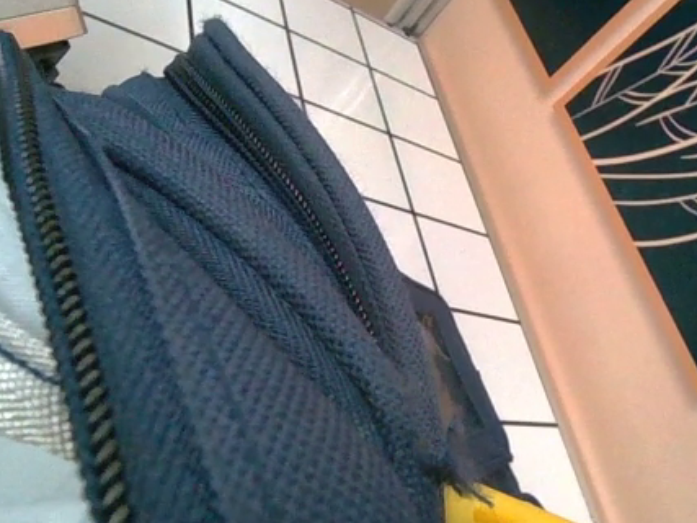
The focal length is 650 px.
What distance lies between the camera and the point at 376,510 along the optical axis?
0.059 metres

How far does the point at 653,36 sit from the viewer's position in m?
0.573

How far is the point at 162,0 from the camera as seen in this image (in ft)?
1.785

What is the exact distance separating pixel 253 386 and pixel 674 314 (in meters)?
0.523

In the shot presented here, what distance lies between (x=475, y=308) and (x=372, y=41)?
13.74 inches

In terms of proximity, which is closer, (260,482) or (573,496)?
(260,482)

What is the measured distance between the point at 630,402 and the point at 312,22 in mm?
479

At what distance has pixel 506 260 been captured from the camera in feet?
2.101

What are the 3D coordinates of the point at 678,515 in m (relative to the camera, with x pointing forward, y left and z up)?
(0.468, -0.253, -0.195)

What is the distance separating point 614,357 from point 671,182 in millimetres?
157

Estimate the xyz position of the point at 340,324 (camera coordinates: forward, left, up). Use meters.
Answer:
(0.079, 0.001, -0.008)

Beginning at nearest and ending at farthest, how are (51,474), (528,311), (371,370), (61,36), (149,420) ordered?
(149,420), (371,370), (61,36), (51,474), (528,311)

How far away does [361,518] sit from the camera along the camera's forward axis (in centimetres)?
5.8

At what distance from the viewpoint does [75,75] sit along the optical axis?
44.1 centimetres

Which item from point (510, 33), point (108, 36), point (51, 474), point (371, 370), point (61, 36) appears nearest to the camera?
point (371, 370)

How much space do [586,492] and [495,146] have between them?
37.4cm

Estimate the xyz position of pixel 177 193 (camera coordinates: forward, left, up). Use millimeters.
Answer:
(81, 21, 8)

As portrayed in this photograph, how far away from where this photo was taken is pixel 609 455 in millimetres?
523

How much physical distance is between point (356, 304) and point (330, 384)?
0.017 metres

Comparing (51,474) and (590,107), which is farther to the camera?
(590,107)

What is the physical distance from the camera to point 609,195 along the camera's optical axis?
22.74 inches

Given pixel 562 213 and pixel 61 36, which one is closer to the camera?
pixel 61 36

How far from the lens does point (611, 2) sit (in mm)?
619
